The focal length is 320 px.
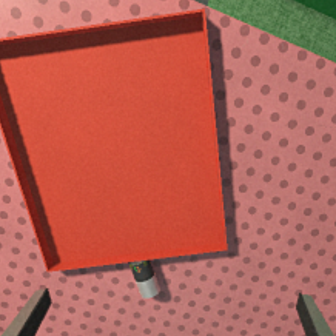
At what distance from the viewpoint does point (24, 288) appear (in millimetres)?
419

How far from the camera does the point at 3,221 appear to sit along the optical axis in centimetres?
40.0

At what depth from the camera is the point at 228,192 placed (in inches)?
14.91

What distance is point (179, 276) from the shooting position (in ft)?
1.33

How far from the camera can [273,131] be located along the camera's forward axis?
0.36m

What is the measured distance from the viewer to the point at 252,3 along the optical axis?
47.13 inches

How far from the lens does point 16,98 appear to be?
36.7 cm

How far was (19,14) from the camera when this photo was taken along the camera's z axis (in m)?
0.35
